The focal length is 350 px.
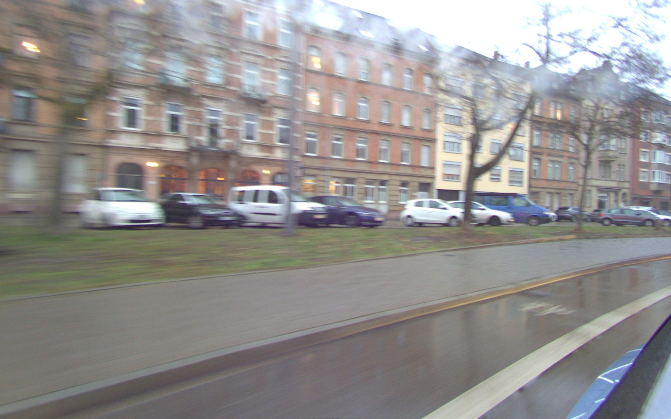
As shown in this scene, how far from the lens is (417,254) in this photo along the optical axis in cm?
930

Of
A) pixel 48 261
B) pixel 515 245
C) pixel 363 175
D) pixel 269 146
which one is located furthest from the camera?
pixel 363 175

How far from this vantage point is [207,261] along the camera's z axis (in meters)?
7.23

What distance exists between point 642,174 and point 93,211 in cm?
6186

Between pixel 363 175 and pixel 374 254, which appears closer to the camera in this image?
pixel 374 254

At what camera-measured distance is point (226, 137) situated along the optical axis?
80.1ft

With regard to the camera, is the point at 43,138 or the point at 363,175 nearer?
the point at 43,138

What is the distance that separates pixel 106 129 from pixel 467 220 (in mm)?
21905

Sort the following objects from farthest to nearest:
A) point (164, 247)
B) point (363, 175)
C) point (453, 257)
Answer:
point (363, 175) → point (453, 257) → point (164, 247)

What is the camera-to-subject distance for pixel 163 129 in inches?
921

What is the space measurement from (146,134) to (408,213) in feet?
57.8

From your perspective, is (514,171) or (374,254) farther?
(514,171)

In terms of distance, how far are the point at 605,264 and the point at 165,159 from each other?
2383 cm

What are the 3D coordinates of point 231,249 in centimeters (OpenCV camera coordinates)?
(-243, 103, 843)

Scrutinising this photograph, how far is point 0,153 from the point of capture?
19.9m

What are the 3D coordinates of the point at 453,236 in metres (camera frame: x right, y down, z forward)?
(4.44, 1.10, 12.58)

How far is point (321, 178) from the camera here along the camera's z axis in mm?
28330

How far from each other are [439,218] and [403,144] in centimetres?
1542

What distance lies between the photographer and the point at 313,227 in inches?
522

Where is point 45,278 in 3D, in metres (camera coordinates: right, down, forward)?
(-4.44, 1.10, 5.40)

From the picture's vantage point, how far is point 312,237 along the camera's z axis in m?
10.8

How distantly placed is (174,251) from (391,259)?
16.8 feet

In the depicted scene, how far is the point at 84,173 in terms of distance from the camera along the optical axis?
21.8m
